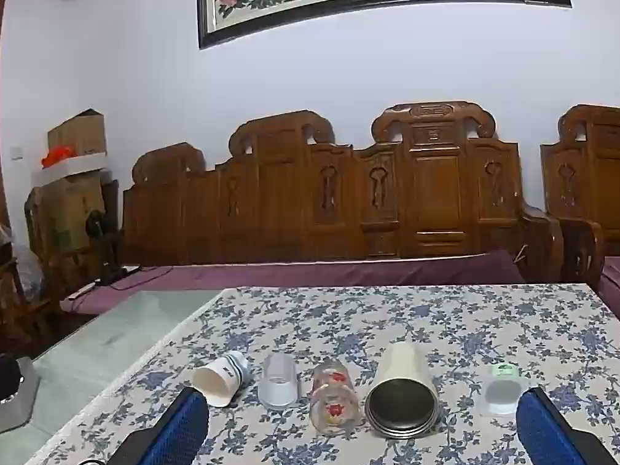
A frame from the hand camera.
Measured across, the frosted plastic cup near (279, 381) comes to 6 cm.
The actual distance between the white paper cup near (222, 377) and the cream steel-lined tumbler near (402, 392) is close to 27 cm.
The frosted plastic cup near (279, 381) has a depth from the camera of 54 cm.
